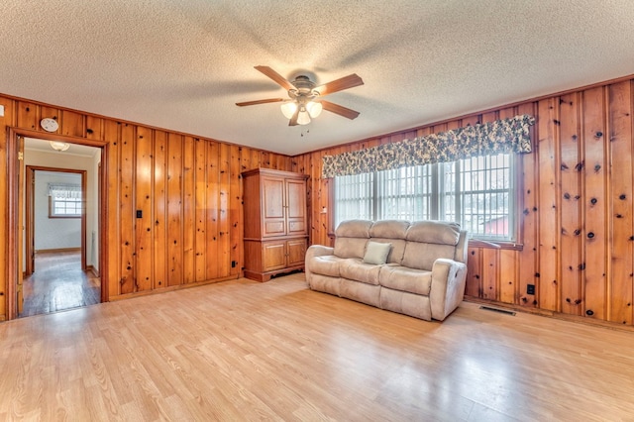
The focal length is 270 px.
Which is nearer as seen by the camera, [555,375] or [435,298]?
[555,375]

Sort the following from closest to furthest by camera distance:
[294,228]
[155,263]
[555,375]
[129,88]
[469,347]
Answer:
[555,375]
[469,347]
[129,88]
[155,263]
[294,228]

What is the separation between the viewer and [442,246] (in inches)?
139

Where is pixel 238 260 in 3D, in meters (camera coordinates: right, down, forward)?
(-1.50, 0.94, 5.17)

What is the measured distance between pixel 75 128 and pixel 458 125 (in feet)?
16.8

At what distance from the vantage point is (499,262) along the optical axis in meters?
3.46

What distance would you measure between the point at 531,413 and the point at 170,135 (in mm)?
5158

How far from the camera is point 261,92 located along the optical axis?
295 cm

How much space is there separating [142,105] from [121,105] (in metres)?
0.25

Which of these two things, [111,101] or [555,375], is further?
[111,101]

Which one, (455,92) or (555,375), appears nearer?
(555,375)

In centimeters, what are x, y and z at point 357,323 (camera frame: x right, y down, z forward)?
(43, 121, 293)

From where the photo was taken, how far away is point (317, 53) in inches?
88.2

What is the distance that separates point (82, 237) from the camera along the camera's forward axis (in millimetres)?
5652

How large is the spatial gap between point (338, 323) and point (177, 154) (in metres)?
3.64

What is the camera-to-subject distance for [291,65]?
2.42m

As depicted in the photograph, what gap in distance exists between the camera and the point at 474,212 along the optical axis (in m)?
3.73

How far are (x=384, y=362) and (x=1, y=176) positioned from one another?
4493mm

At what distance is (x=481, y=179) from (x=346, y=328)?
8.79ft

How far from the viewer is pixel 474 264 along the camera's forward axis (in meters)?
3.66

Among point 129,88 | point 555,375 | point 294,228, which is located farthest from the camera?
point 294,228

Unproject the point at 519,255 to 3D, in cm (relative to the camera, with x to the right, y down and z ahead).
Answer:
(249, 54, 333)

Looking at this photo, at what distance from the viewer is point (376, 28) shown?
1.94 m
